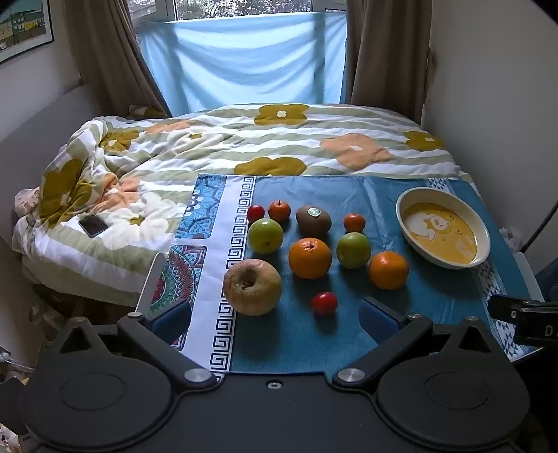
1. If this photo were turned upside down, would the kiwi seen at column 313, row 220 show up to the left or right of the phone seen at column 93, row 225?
left
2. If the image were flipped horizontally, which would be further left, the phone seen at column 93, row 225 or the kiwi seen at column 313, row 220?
the kiwi
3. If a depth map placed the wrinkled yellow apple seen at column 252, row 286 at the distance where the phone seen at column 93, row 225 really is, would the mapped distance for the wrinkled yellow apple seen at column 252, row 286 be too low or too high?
too high
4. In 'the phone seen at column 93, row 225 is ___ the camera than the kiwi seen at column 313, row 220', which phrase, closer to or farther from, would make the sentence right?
farther from
